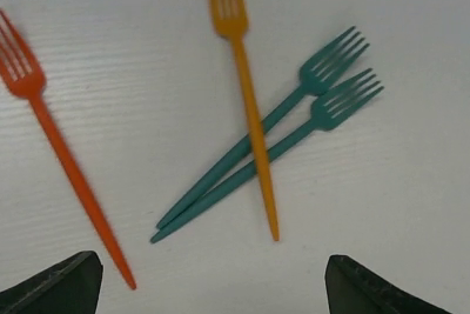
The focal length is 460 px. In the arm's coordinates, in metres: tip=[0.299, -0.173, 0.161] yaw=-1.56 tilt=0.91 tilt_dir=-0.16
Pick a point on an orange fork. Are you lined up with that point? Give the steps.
Orange fork: pixel (19, 68)
Going straight down, the gripper lands at: (172, 239)
Gap right in the picture ~ -0.091 m
Gap up in the picture ~ 0.100 m
Picture right, in the arm's axes = (cos(yaw), sin(yaw)) = (cos(-1.56), sin(-1.56)) = (0.011, -1.000)
Picture up, in the arm's axes = (-sin(yaw), cos(yaw)) = (1.000, 0.011)
Move = gap right * picture right + gap up * picture up = -0.091 * (0.011, -1.000) + 0.100 * (1.000, 0.011) = (0.099, 0.092) m
Goal = tip + move = (0.299, -0.173) + (0.099, 0.092) = (0.398, -0.081) m
Distance to move = sqrt(0.099**2 + 0.092**2) = 0.135 m
Lined up (within 0.02 m)? 0.135 >= 0.02, so no
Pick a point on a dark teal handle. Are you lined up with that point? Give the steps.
Dark teal handle: pixel (241, 149)
Going straight down, the gripper lands at: (172, 239)
Gap right in the picture ~ 0.042 m
Gap up in the picture ~ 0.058 m
Picture right, in the arm's axes = (cos(yaw), sin(yaw)) = (cos(-1.56), sin(-1.56)) = (0.011, -1.000)
Picture up, in the arm's axes = (-sin(yaw), cos(yaw)) = (1.000, 0.011)
Move = gap right * picture right + gap up * picture up = 0.042 * (0.011, -1.000) + 0.058 * (1.000, 0.011) = (0.058, -0.041) m
Goal = tip + move = (0.299, -0.173) + (0.058, -0.041) = (0.357, -0.214) m
Distance to move = sqrt(0.058**2 + (-0.041)**2) = 0.071 m
Lined up (within 0.02 m)? 0.071 >= 0.02, so no
